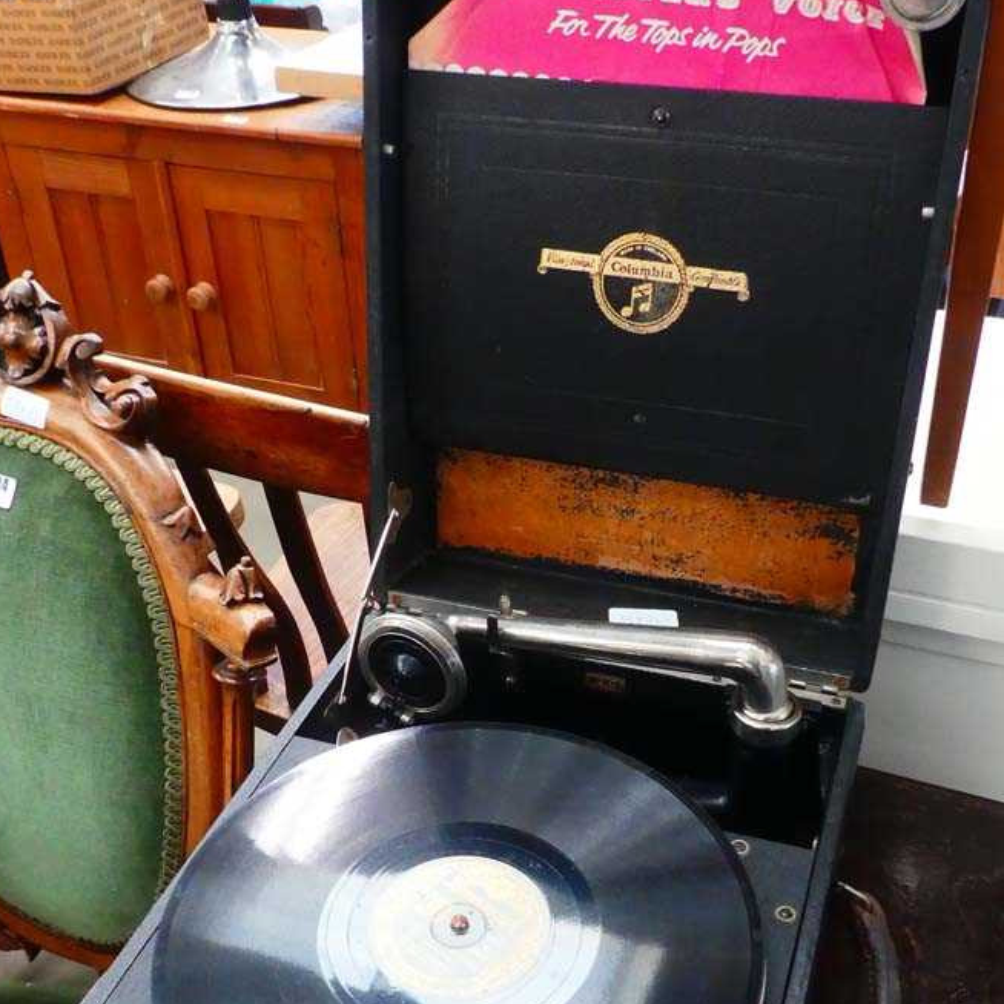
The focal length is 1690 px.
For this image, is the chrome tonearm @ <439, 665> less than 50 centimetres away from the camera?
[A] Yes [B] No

[B] No

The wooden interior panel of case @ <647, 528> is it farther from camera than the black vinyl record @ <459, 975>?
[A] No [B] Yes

[B] Yes

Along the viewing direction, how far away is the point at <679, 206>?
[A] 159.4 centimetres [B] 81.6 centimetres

[B] 81.6 centimetres

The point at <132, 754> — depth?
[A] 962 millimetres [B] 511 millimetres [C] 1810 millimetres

[A] 962 millimetres

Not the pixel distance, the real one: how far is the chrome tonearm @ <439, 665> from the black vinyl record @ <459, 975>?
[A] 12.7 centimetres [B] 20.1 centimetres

[B] 20.1 centimetres

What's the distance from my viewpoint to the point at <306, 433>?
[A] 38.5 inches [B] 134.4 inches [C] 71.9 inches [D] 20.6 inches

[A] 38.5 inches

